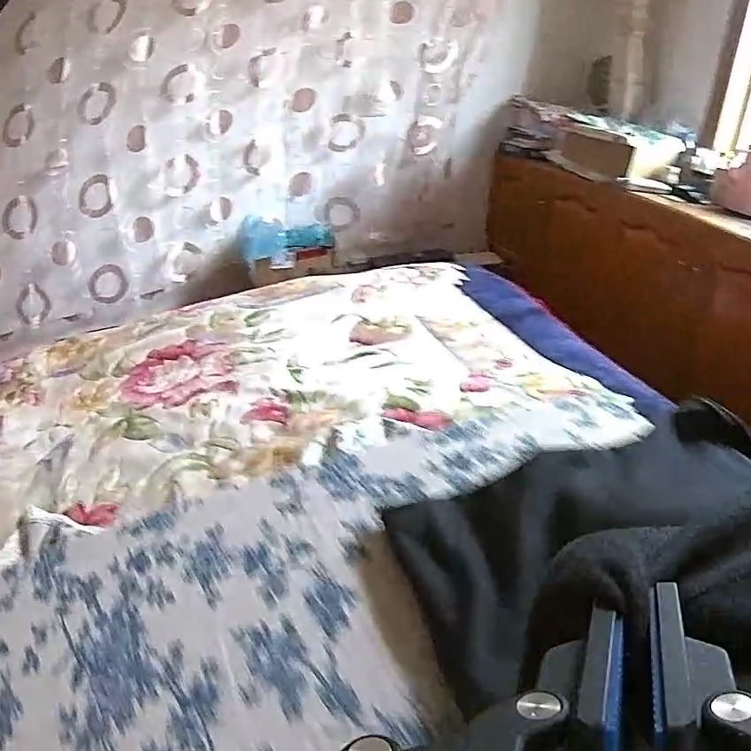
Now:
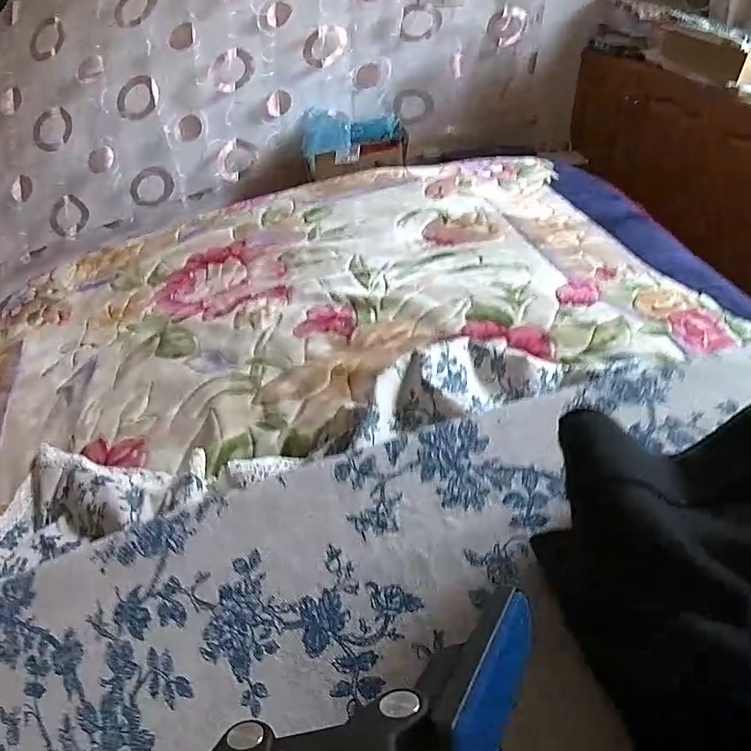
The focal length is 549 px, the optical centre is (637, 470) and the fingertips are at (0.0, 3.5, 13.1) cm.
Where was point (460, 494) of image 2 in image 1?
[340, 491]
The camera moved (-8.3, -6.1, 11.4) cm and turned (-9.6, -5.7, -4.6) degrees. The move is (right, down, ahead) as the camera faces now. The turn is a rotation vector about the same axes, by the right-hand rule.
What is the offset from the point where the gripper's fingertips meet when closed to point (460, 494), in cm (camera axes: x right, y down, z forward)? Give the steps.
Same point in image 1: (340, 491)
Lens distortion: large, but it has little effect on this depth
With the camera's turn undone = (340, 491) rotated by (9.6, 5.7, 4.6) degrees = (407, 379)
Disparity in y = 379 - 494 = -115 px
Pixels from centre = 379 - 470 = -91 px
Depth = (focal length * move down - pixels from centre * move ahead) / disparity = (549 * (-6.1) - (-91) * 11.4) / (-115) = (-3348.9 - (-1037.4)) / (-115) = -2311.5 / (-115) = 20.1 cm
Right of the camera ≈ -6.7 cm
Down from the camera ≈ 0.9 cm
From the fingertips = (right, down, depth) - fingertips = (-6.7, 0.9, 20.1) - (0.0, 3.5, 13.1) = (-6.7, -2.6, 7.0) cm
Would closing now pinch that exact spot? no
